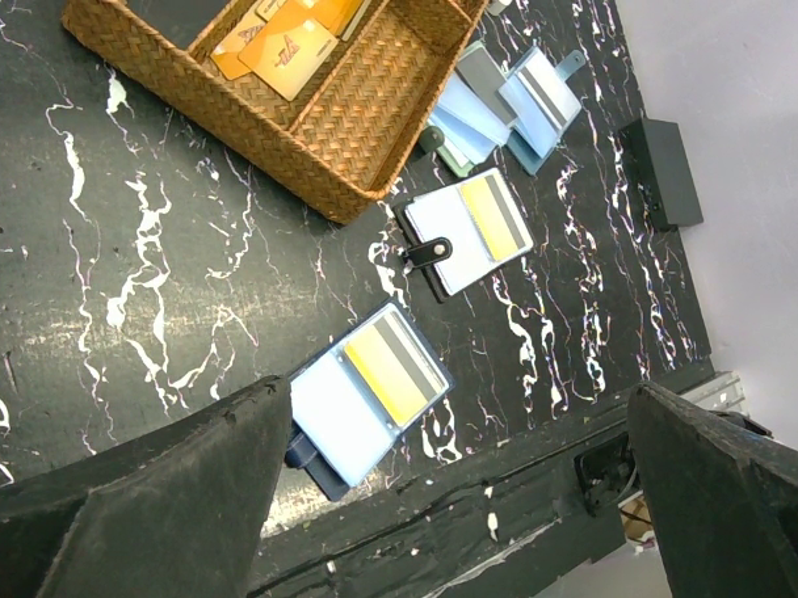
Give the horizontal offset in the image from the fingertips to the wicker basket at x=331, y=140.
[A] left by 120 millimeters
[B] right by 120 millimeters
A
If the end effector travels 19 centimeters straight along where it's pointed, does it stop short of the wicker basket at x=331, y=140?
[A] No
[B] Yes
B
